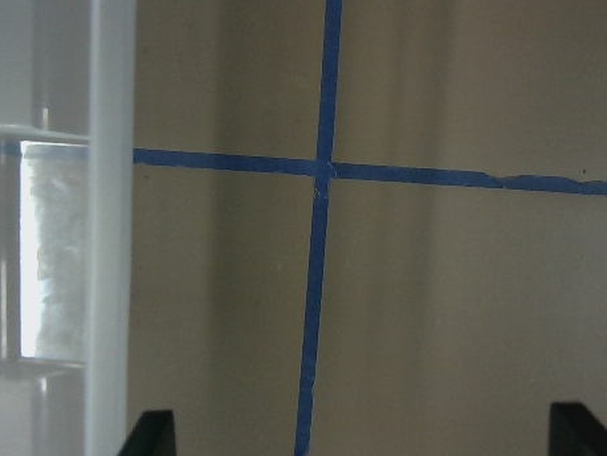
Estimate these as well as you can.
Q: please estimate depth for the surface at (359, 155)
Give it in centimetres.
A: 38.2 centimeters.
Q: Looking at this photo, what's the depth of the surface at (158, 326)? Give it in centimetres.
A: 40.6 centimeters.
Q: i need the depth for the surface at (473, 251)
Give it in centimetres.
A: 39.3 centimeters.
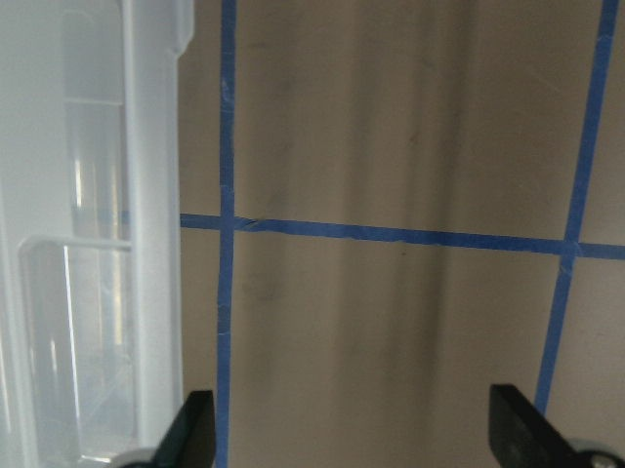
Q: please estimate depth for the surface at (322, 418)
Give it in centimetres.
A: 34.4 centimeters.
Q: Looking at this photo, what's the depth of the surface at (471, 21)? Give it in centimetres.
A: 28.0 centimeters.
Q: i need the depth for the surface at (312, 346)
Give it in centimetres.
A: 33.2 centimeters.
